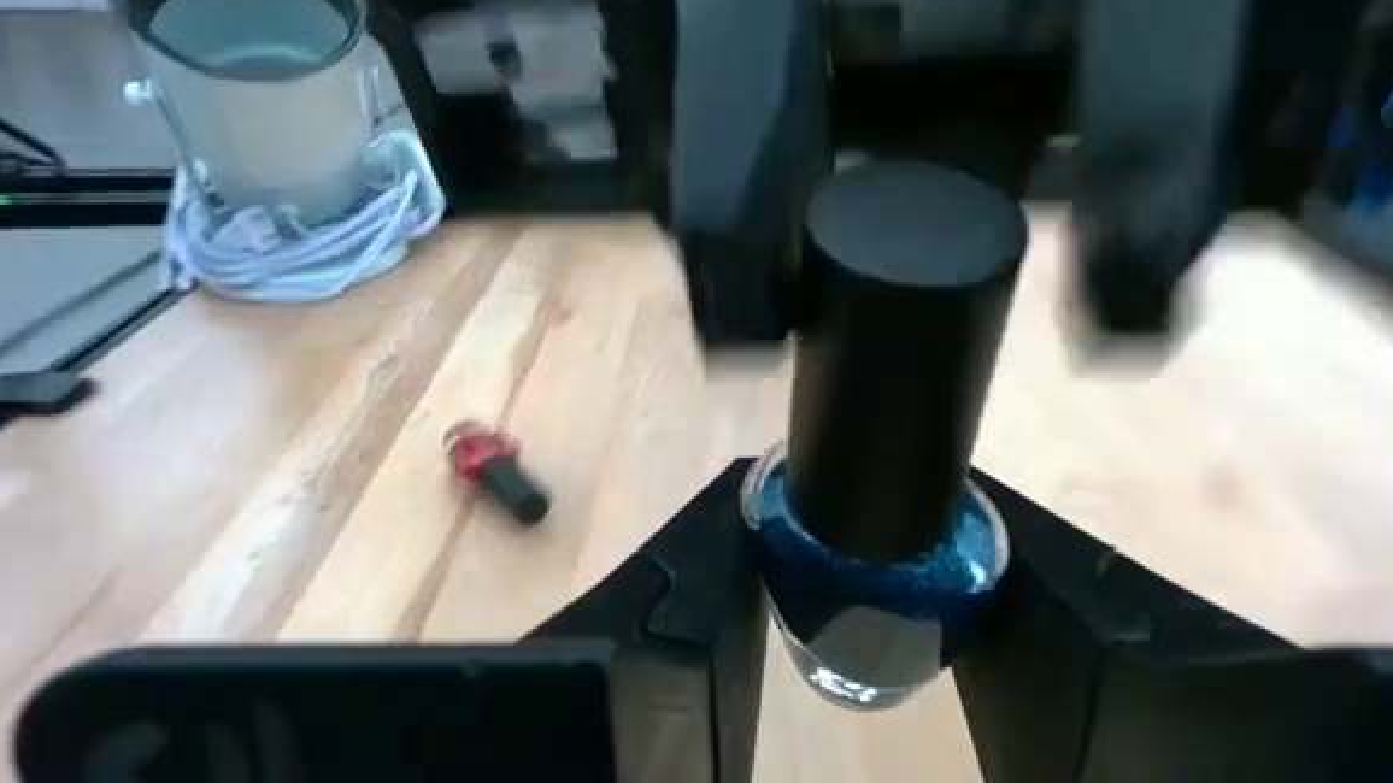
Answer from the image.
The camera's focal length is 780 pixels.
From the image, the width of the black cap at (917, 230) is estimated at 1.7cm.
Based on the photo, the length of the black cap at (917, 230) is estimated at 3.7cm.
